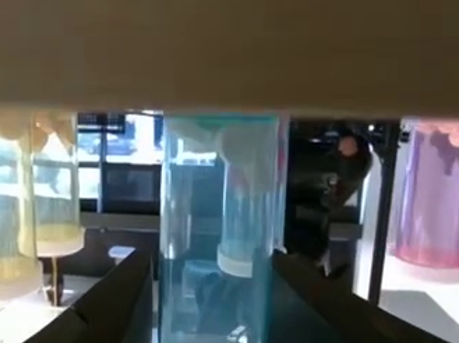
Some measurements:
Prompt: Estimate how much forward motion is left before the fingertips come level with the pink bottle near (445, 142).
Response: Roughly 6.2 centimetres ahead of the tips.

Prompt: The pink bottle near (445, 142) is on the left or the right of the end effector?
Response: Right, judging by the image.

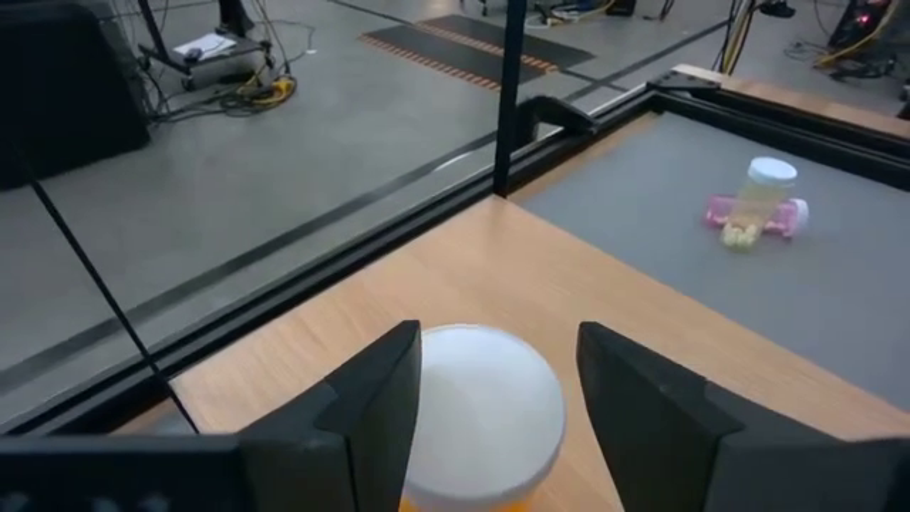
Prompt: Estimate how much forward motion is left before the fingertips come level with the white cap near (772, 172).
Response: Roughly 19.1 centimetres ahead of the tips.

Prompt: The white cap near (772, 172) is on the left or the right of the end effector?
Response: Right, judging by the image.

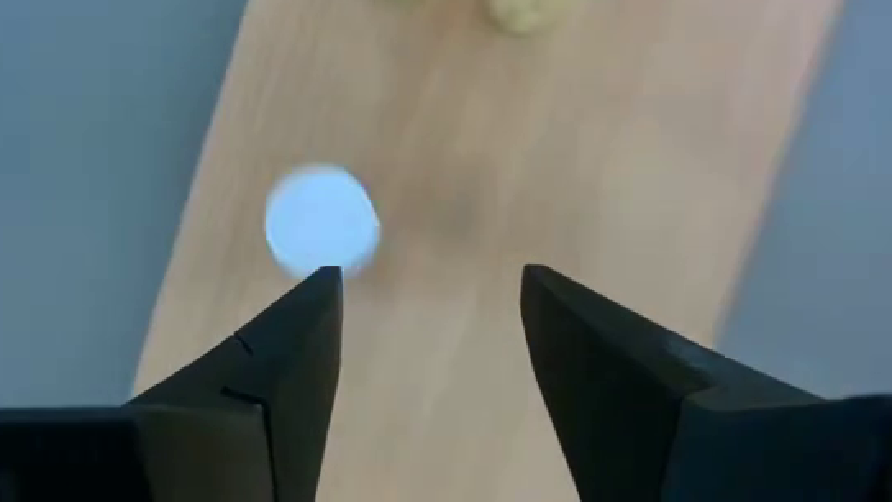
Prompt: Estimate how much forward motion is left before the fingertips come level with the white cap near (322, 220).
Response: Roughly 1.9 centimetres ahead of the tips.

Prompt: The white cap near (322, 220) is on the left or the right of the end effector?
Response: Left, judging by the image.

